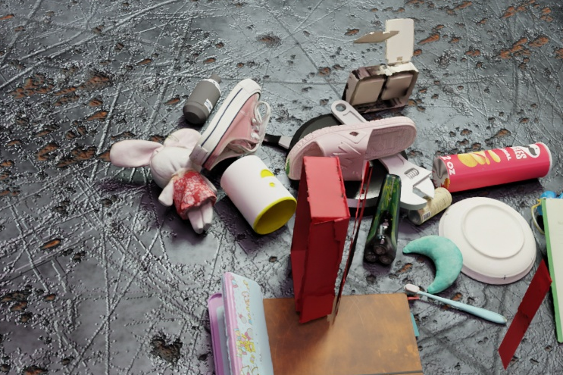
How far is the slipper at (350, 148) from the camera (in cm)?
116.9
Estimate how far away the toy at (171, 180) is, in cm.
112.4
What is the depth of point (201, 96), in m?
1.233
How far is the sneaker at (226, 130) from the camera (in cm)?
116.8
